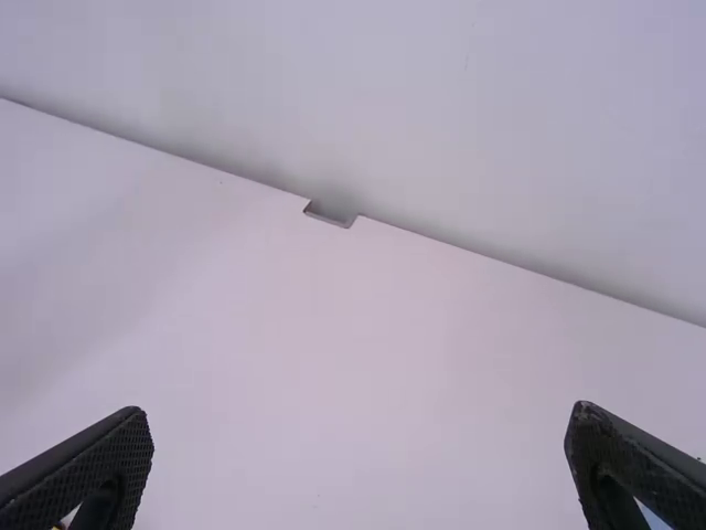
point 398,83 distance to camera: 0.436 m
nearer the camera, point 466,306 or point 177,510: point 177,510
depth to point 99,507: 0.082 m
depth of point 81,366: 0.375 m
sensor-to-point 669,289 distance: 0.469 m
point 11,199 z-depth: 0.516 m
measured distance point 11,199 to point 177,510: 0.439 m
